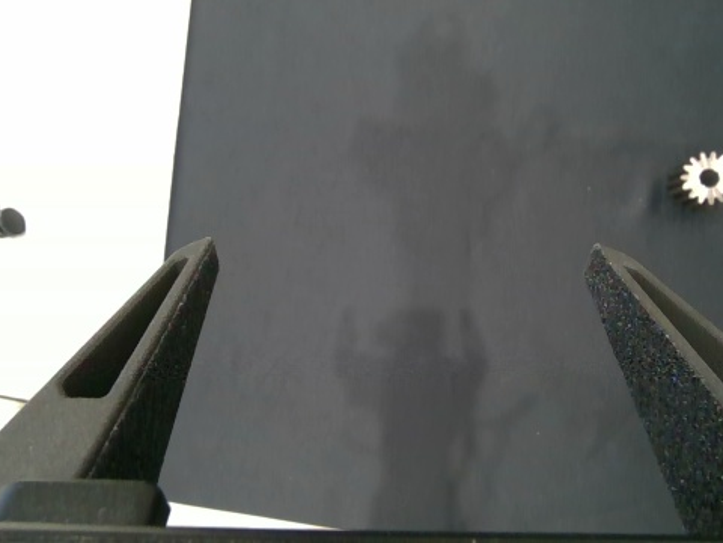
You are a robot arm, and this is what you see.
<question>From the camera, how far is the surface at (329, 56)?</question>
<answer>458 mm</answer>
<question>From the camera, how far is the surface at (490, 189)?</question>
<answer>435 mm</answer>
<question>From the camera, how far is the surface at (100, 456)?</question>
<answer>68 mm</answer>
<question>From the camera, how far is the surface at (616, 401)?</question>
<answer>414 mm</answer>
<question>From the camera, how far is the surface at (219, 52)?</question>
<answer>472 mm</answer>
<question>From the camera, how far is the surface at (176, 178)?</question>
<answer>473 mm</answer>
